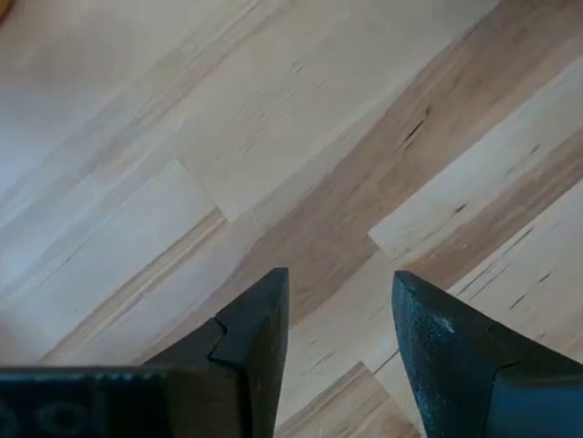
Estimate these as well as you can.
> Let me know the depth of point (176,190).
In camera coordinates, point (176,190) has a depth of 0.197 meters.
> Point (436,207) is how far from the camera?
The distance from the camera to point (436,207) is 0.183 meters.
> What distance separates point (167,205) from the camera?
Measured from the camera, point (167,205) is 0.198 meters away.
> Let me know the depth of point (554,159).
Relative to the camera, point (554,159) sits at a depth of 0.178 meters.
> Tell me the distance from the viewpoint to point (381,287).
Point (381,287) has a depth from the camera of 0.183 meters.
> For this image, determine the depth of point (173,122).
By my estimate, point (173,122) is 0.200 meters from the camera.
